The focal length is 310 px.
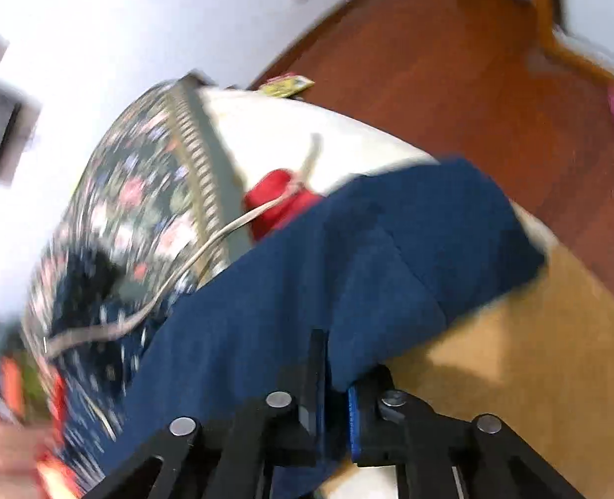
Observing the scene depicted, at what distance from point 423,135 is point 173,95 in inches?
24.90

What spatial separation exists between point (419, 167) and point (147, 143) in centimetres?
42.7

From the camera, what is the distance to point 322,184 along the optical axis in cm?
23.7

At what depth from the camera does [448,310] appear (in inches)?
4.09

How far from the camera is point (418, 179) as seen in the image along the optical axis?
0.132m

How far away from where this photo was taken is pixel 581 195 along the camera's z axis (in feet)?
1.542

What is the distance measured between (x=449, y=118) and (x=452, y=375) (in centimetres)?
82.3

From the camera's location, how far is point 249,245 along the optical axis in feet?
0.727

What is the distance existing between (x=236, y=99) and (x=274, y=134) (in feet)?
0.467

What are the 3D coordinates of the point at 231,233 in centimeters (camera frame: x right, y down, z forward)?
(-6.0, -1.3, 24.0)

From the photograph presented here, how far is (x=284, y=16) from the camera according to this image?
3.610 feet

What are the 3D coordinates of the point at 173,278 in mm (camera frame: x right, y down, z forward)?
(-119, 25, 253)

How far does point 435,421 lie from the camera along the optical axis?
6.4 cm

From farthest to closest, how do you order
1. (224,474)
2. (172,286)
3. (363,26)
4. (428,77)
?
1. (363,26)
2. (428,77)
3. (172,286)
4. (224,474)

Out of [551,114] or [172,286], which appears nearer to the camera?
[172,286]

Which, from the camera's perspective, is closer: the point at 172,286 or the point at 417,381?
the point at 417,381

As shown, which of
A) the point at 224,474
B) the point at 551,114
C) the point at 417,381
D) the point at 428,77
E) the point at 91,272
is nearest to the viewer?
the point at 224,474

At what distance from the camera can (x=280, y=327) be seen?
0.128m

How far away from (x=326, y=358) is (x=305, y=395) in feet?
0.066

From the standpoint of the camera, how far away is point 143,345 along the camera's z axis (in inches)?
8.45

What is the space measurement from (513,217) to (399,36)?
1.200 m

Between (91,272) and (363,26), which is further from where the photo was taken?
(363,26)

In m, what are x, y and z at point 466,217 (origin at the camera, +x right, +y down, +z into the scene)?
(0.066, -0.014, 0.115)
